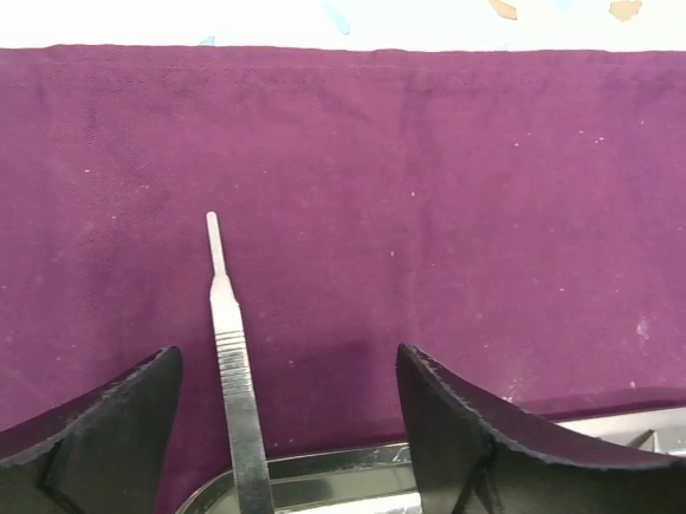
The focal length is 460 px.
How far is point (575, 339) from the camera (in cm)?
18.6
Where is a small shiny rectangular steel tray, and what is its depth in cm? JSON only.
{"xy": [348, 501], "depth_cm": 16.3}
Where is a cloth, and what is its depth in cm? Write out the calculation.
Position in the image: (477, 207)
Edges: (307, 51), (307, 450)
Apparent size = 450 - 51 = 399 px
Physical size ≈ 14.6 cm
Depth = focal length * physical size / apparent size = 460 * 14.6 / 399 = 16.8 cm
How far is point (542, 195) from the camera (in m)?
0.19
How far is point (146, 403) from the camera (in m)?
0.12
